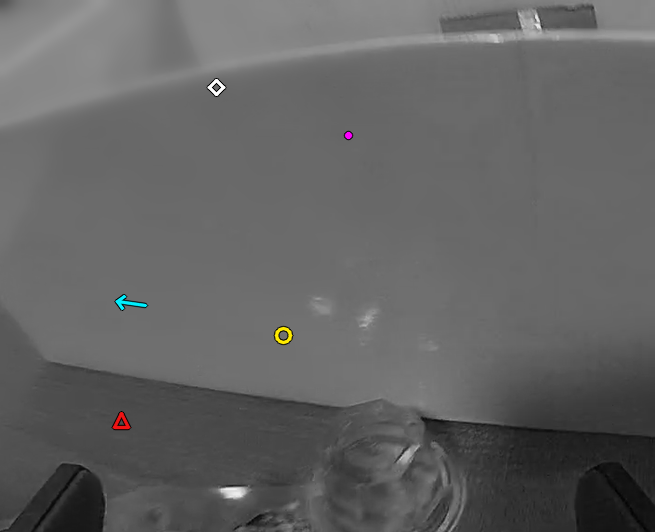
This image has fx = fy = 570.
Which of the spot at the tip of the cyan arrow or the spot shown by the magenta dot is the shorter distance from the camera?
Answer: The spot shown by the magenta dot
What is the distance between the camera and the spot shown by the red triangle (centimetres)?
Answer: Approx. 21 centimetres
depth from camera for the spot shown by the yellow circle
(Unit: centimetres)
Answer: Approx. 16 centimetres
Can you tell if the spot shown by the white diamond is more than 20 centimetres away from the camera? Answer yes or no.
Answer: No
